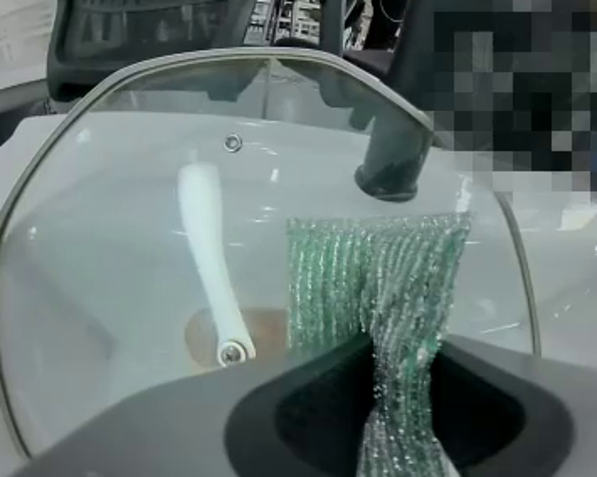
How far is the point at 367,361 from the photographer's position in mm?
92

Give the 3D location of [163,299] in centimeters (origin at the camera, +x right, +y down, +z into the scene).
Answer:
(-7.9, 3.6, 15.1)

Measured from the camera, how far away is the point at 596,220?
0.520ft

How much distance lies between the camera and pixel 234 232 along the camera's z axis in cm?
14.1

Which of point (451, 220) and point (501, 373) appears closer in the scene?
point (501, 373)

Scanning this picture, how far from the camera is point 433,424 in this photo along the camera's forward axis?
0.083 meters

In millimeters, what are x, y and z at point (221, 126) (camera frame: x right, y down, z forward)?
(-63, -83, 191)

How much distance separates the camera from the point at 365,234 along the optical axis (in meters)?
0.101

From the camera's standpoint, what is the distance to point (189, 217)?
143 mm

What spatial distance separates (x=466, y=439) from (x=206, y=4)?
25.01 inches

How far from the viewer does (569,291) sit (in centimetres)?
14.3

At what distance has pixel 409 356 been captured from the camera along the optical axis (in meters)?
0.086

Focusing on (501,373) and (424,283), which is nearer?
(501,373)

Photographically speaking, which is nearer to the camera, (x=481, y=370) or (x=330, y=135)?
(x=481, y=370)

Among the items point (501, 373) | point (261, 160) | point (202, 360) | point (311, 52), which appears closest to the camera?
point (501, 373)

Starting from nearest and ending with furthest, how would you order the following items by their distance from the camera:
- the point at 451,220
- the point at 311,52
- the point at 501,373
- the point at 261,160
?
1. the point at 501,373
2. the point at 451,220
3. the point at 311,52
4. the point at 261,160

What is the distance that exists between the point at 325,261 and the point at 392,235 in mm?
30

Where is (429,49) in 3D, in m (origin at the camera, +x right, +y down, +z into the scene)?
(0.058, -0.095, 0.093)

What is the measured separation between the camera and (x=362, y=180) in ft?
0.535

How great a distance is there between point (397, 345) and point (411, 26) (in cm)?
15.2

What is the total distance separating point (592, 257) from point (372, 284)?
252 millimetres

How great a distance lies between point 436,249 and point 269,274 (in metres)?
0.092
